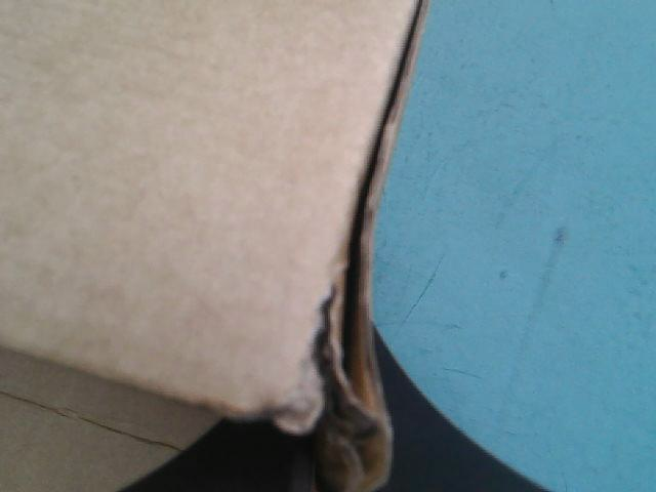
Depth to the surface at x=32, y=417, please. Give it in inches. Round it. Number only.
8
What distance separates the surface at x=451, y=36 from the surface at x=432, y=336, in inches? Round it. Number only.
7
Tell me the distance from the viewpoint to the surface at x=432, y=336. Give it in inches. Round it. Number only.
10
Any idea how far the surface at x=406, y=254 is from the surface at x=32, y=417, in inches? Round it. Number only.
7
